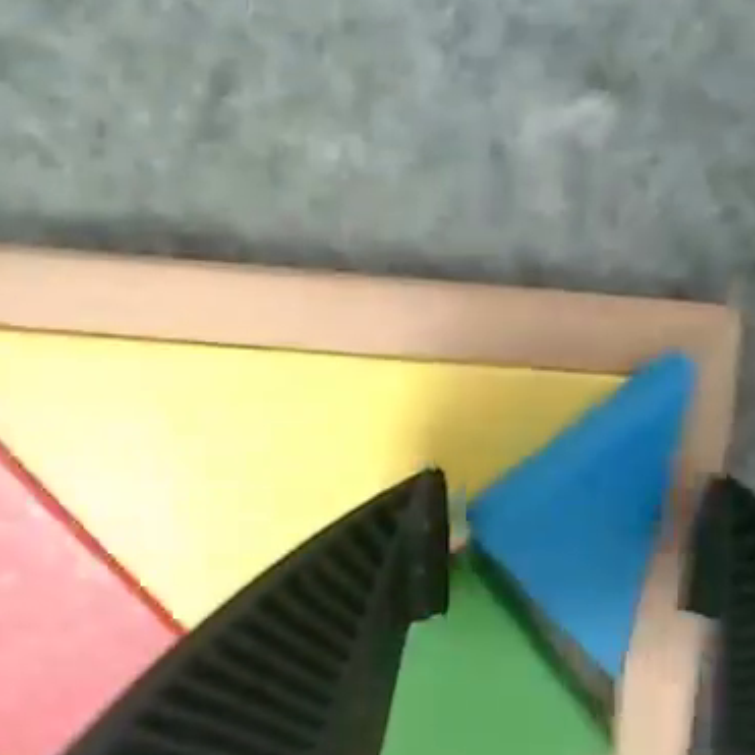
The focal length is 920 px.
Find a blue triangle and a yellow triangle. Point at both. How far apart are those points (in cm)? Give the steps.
Blue triangle: pixel (568, 521), depth ≈ 12.2 cm
Yellow triangle: pixel (202, 458), depth ≈ 12.6 cm
Difference across the image ≈ 5.0 cm
Depth difference = 12.6 - 12.2 = 0.4 cm
Straight-line distance = √(difference across the image² + depth difference²) = √(5.0² + 0.4²) = 5.0 cm
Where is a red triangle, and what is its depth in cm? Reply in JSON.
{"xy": [17, 627], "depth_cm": 12.9}
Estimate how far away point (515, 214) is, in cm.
12.9
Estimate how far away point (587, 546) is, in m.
0.123
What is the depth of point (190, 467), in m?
0.126
